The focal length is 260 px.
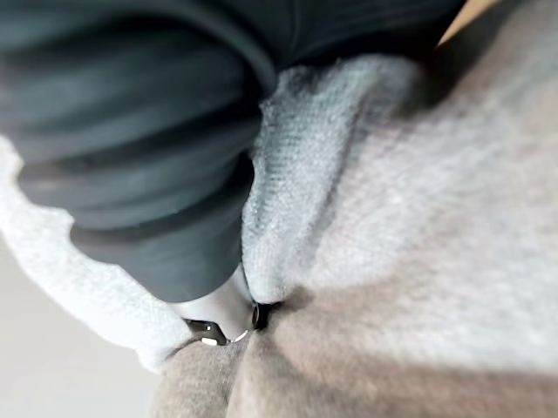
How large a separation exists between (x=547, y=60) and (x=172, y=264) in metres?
0.08

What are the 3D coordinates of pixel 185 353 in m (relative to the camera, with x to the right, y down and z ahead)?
(-0.036, 0.055, 0.109)

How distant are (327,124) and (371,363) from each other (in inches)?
2.35

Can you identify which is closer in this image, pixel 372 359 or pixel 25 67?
pixel 25 67

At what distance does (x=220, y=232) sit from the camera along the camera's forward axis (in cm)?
6.1

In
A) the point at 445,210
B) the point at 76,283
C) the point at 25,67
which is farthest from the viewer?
the point at 76,283

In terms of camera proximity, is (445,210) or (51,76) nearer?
(51,76)

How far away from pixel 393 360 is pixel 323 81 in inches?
2.64

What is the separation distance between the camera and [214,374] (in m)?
0.10

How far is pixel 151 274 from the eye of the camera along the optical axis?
6.3 cm

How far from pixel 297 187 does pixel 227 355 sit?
0.226 ft

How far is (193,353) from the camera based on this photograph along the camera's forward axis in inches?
4.13

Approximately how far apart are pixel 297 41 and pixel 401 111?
1.14 inches

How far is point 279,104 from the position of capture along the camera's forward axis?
0.218 ft

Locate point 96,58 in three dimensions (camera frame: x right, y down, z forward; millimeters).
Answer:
(-24, -22, 36)

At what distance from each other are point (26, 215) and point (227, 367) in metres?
0.08

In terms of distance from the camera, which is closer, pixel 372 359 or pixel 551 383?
pixel 551 383

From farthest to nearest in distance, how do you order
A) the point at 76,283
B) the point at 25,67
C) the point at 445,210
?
1. the point at 76,283
2. the point at 445,210
3. the point at 25,67

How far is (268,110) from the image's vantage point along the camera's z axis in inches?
2.63

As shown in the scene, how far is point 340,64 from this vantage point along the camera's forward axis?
6.1 cm

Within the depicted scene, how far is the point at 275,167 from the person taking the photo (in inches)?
2.79

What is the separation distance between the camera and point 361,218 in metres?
0.07

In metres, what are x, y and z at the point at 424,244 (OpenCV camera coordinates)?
(0.035, 0.006, 0.060)
